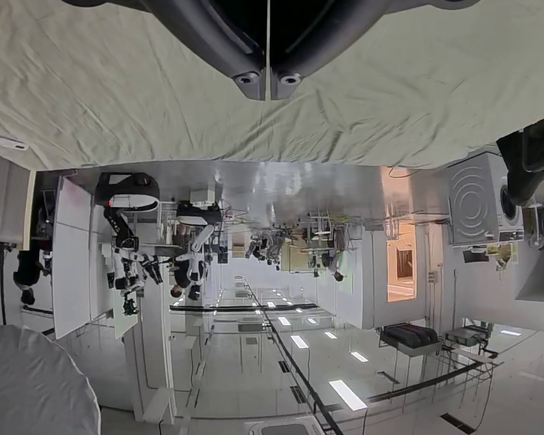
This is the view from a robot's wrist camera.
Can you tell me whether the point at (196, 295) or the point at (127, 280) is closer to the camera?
The point at (127, 280).

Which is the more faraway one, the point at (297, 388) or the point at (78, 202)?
The point at (297, 388).

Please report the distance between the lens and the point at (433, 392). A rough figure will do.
4.7 m.

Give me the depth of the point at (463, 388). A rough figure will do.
4.6 m.

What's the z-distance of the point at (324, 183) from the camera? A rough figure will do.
3.4 m.

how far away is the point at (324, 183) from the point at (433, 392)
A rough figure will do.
5.6 m.

